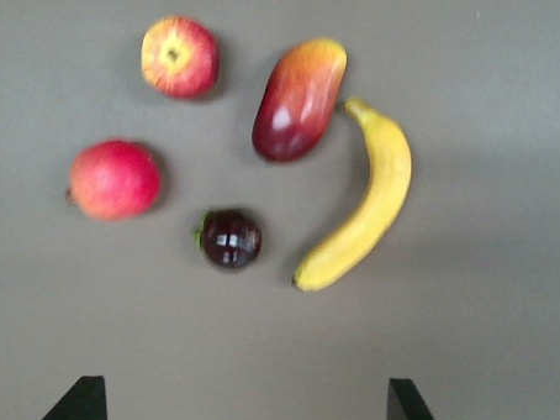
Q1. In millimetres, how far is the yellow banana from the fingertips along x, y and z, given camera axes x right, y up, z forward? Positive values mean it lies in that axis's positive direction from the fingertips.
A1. (96, 84, 289)

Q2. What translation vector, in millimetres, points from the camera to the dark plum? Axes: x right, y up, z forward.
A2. (-42, -14, 441)

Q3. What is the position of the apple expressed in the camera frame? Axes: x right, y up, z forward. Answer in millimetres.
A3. (-83, 139, 404)

